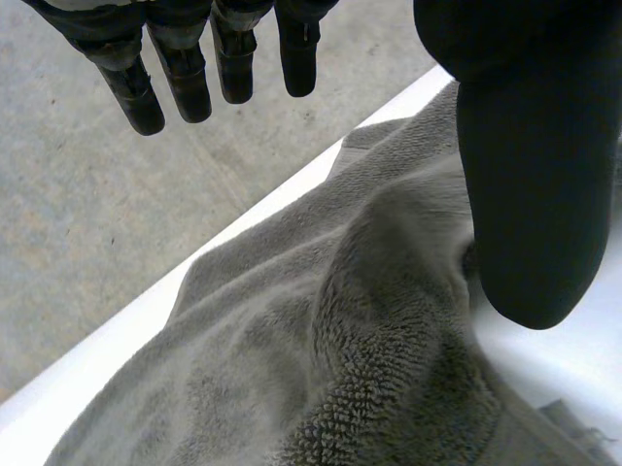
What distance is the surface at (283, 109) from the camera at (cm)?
About 72.6 centimetres.
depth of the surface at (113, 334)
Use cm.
About 57.2 centimetres.
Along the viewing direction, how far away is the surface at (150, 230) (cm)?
About 65.3 centimetres.
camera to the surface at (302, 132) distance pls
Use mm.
About 747 millimetres.
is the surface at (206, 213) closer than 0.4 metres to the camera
No.
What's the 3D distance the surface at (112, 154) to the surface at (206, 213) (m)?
About 0.178 metres.
